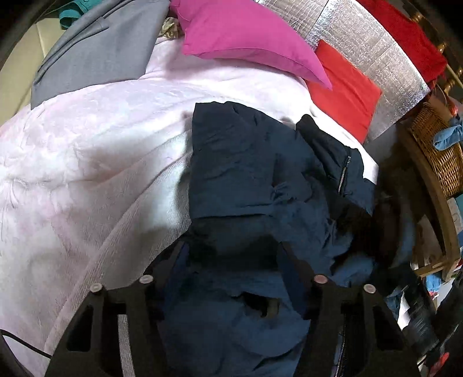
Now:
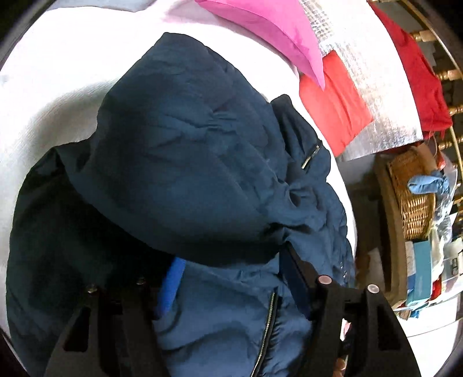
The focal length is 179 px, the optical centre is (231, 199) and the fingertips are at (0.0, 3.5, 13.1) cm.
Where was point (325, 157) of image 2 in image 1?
[357, 159]
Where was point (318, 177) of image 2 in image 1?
[355, 180]
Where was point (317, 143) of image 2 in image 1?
[348, 154]
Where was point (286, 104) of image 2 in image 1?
[312, 128]
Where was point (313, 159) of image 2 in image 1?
[348, 168]
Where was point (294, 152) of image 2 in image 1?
[332, 169]
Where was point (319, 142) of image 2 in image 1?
[349, 152]
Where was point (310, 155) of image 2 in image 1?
[345, 166]
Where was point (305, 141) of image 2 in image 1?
[338, 157]
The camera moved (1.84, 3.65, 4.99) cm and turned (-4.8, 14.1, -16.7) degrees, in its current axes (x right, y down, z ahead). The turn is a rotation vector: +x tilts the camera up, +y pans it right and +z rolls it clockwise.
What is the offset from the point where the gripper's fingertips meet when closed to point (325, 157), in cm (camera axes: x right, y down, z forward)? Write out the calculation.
Match in image 1: (357, 159)
Lens distortion: too large to triangulate
Estimated depth ≈ 29.1 cm
Right of the camera ≈ 17.5 cm
Down from the camera ≈ -7.6 cm
From the fingertips = (right, down, depth) − fingertips = (17.5, -7.6, 29.1) − (0.0, 3.5, 13.1) = (17.5, -11.1, 16.0) cm
Would the fingertips close on that exact spot? no
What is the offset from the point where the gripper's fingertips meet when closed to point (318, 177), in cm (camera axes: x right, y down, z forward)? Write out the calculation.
Match in image 1: (355, 180)
Lens distortion: too large to triangulate
Estimated depth ≈ 28.4 cm
Right of the camera ≈ 15.3 cm
Down from the camera ≈ -3.7 cm
From the fingertips = (right, down, depth) − fingertips = (15.3, -3.7, 28.4) − (0.0, 3.5, 13.1) = (15.3, -7.2, 15.3) cm
Would the fingertips close on that exact spot? no
